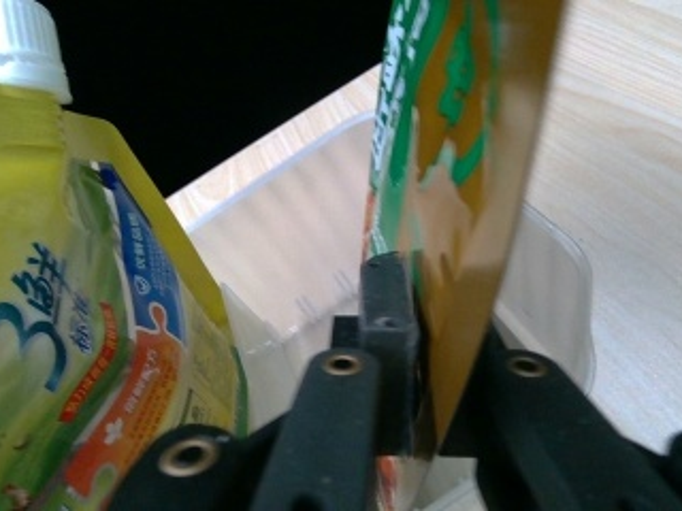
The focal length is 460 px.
is point (589, 171) behind point (640, 254) depth-wise
Reply YES or NO.
YES
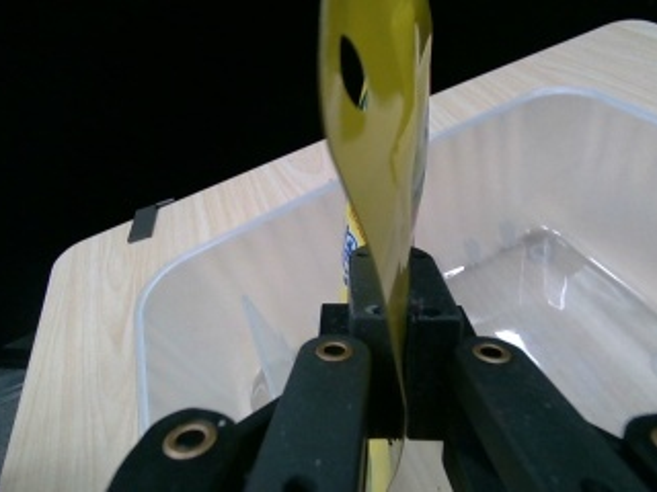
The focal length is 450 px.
is point (317, 376) behind point (538, 162) depth-wise
Reply YES or NO.
NO
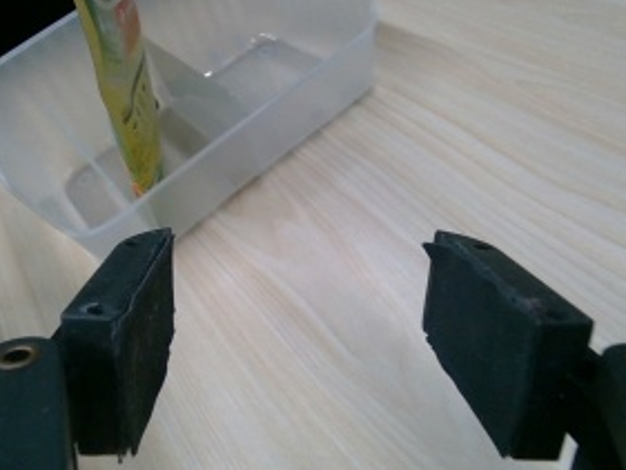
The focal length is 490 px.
is point (125, 61) behind point (477, 344) depth-wise
Reply YES or NO.
YES
